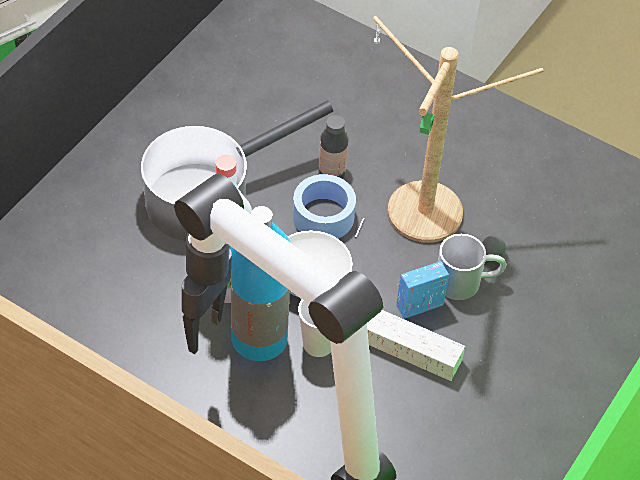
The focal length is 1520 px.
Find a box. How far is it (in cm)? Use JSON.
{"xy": [422, 289], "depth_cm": 236.1}
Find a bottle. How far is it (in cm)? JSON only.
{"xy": [333, 148], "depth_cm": 250.0}
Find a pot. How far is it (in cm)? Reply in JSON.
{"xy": [196, 162], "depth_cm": 257.4}
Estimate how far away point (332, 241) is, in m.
2.455
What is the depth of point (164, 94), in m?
2.676
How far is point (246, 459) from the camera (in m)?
1.637
